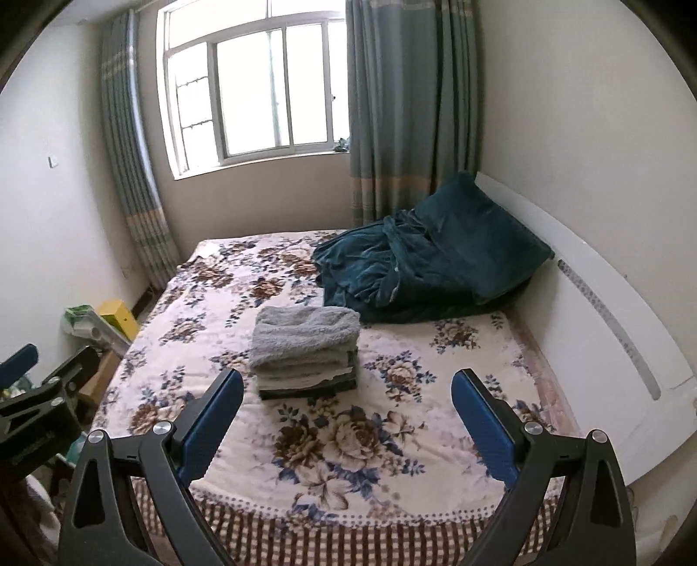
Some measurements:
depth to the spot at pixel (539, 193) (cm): 112.9
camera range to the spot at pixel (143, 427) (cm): 79.5
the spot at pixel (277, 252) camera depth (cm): 170.7
